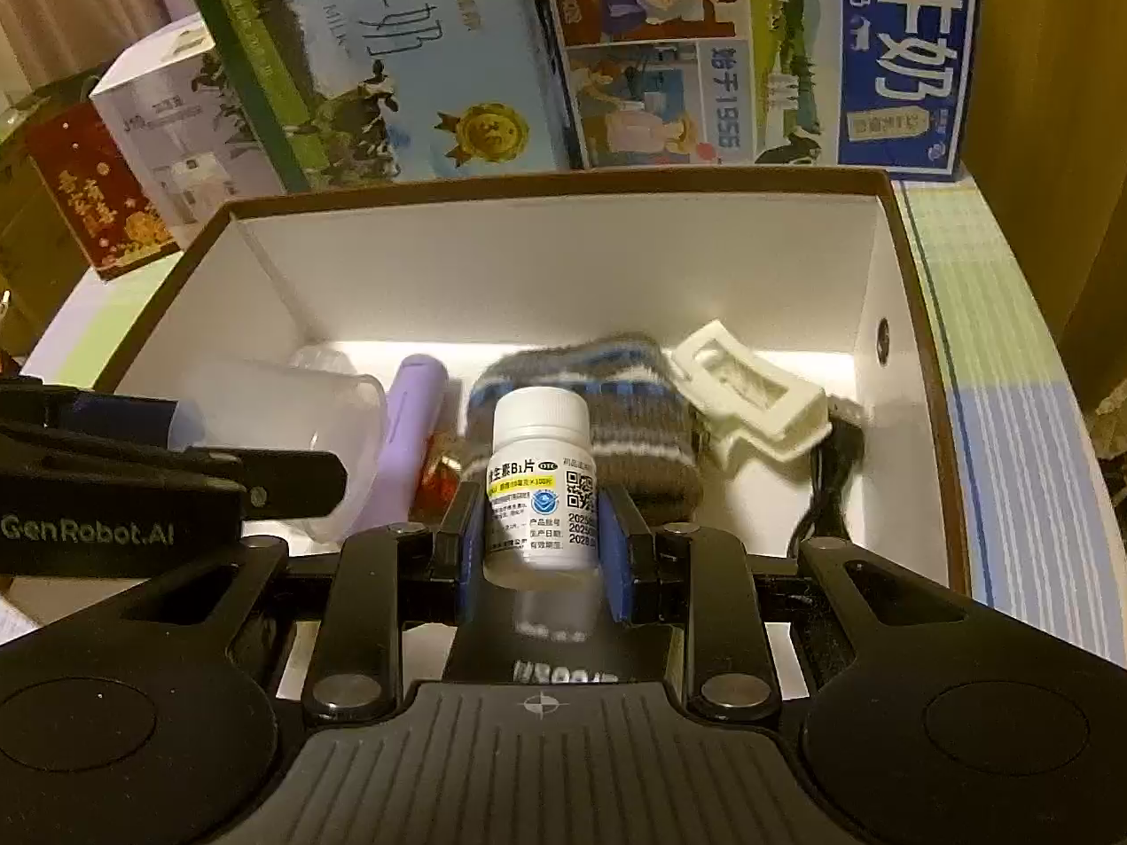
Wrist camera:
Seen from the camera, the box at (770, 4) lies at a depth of 35.1 centimetres.
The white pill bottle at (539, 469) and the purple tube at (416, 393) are 21.2 centimetres apart.
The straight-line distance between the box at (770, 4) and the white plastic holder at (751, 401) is 24.6 centimetres.
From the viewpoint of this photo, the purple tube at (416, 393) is 34.0 centimetres away.
